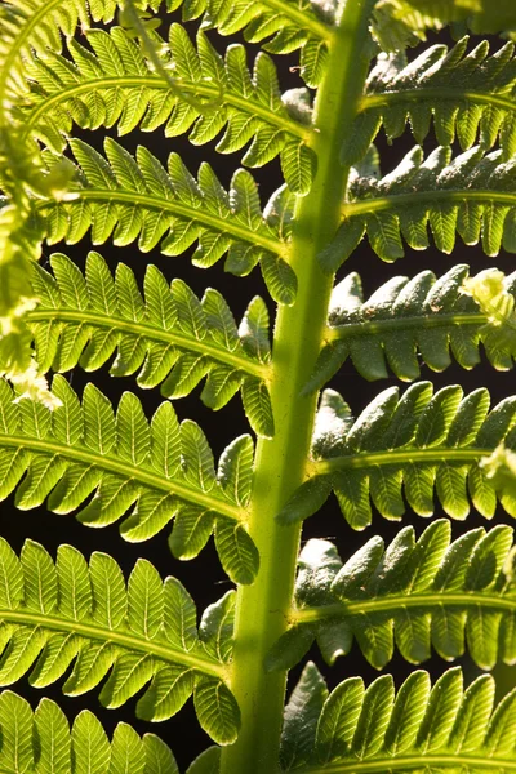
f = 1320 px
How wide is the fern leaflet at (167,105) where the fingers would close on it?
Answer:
approximately 25 millimeters
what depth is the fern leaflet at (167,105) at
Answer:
approximately 308 millimeters
